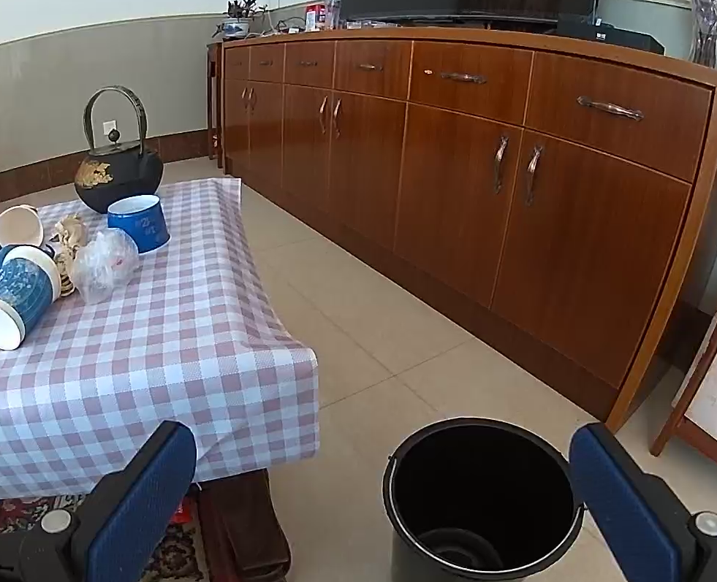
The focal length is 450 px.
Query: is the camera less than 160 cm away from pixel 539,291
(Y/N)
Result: Y
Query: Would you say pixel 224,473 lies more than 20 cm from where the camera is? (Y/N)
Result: Y
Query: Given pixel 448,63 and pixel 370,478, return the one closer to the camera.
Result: pixel 370,478
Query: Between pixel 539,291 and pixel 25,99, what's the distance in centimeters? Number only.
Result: 285.5
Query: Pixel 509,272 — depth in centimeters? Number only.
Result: 100.1
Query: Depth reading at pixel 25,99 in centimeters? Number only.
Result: 196.0
